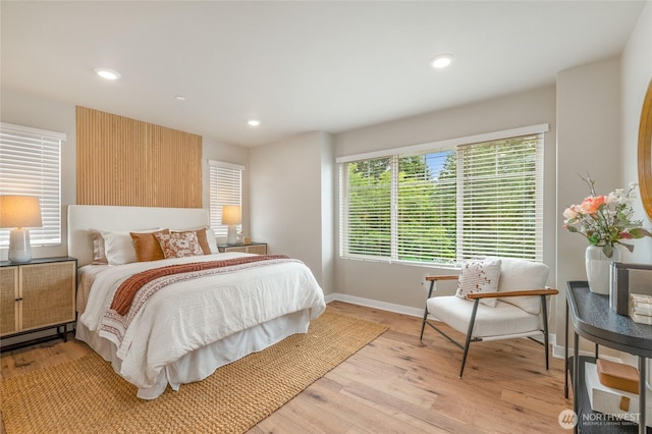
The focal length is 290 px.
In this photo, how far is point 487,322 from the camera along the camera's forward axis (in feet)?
7.64

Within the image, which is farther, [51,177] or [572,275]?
[51,177]

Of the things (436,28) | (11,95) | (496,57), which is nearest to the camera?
(436,28)

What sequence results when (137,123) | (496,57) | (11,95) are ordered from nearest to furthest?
(496,57) → (11,95) → (137,123)

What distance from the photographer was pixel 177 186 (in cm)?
428

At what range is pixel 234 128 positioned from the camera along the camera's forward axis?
4.18 metres

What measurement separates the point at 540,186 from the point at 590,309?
1836 mm

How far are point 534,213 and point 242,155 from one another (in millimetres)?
4406

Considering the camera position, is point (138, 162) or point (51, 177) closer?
point (51, 177)

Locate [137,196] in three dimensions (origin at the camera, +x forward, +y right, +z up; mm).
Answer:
(3844, -2527, 279)

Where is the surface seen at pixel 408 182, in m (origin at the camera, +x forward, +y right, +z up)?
(3.83, 1.09, 0.46)

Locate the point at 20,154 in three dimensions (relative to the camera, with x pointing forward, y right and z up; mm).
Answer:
(2955, -3137, 644)

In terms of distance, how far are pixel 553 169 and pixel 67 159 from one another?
5.20m

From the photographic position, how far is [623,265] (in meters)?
1.41

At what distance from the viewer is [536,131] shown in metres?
2.89

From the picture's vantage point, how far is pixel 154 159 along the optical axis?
158 inches

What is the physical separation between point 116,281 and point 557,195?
3.98m

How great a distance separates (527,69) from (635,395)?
2.46m

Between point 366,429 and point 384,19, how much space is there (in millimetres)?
2581

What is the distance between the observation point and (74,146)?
3.32 meters

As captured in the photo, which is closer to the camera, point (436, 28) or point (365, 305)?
point (436, 28)

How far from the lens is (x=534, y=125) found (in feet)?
9.55

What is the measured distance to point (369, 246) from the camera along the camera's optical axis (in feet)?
13.8
